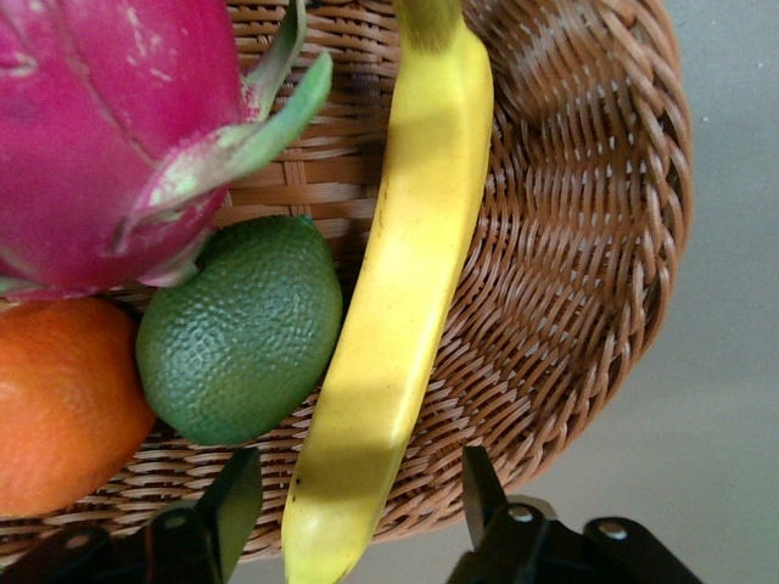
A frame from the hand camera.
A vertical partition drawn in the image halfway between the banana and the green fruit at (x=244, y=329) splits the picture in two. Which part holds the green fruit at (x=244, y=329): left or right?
Left.
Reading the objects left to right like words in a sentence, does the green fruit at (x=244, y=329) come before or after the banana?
Before.
